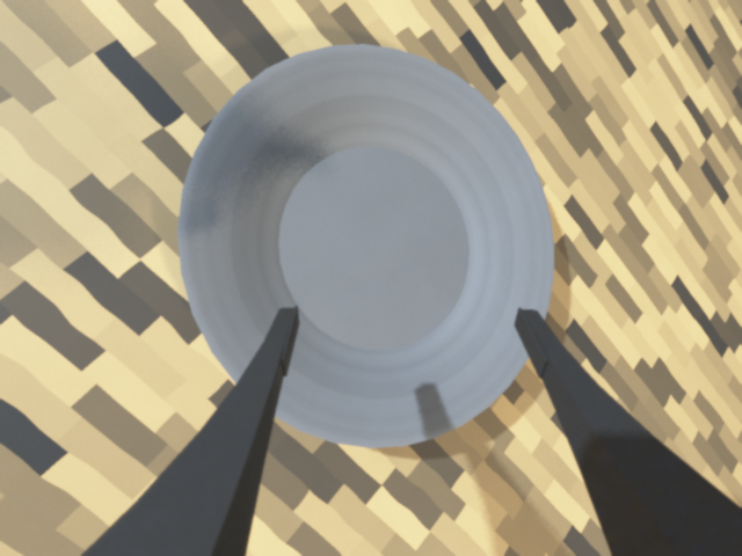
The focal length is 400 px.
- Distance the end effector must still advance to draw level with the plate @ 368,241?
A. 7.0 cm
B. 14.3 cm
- A
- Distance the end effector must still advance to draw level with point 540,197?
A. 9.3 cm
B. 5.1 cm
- A
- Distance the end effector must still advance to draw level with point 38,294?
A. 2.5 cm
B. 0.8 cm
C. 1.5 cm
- A
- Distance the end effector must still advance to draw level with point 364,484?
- 1.1 cm
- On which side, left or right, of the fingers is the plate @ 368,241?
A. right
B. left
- B
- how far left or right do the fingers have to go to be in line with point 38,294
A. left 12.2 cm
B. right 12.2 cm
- A
